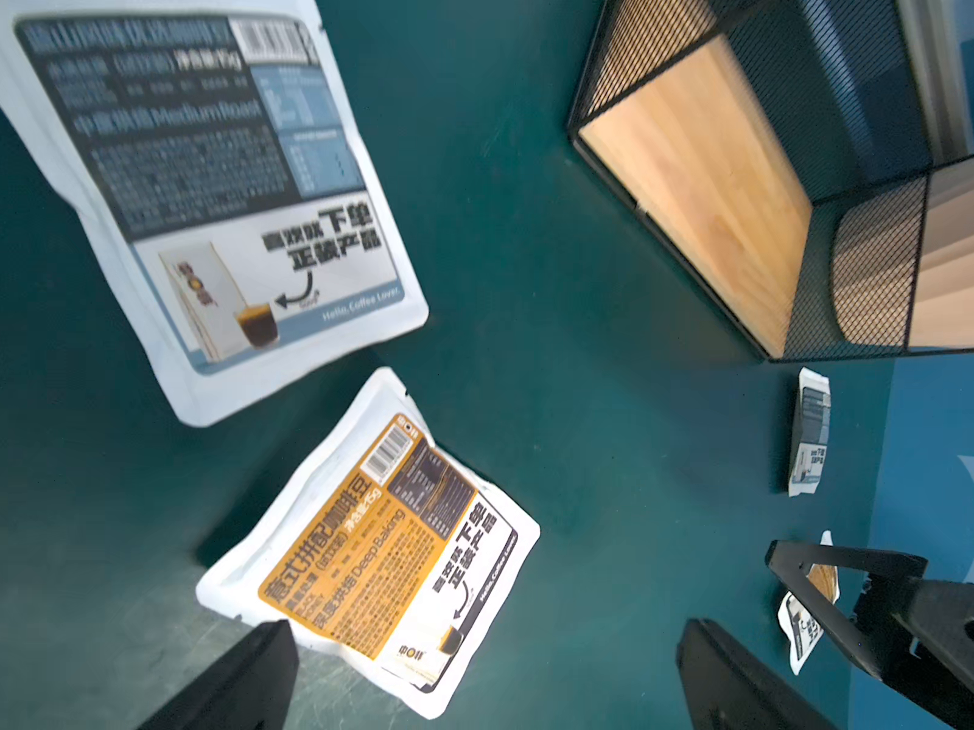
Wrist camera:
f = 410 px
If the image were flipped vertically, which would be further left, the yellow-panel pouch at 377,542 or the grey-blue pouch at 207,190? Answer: the grey-blue pouch
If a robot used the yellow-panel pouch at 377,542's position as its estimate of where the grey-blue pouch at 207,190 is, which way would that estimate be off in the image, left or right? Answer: right
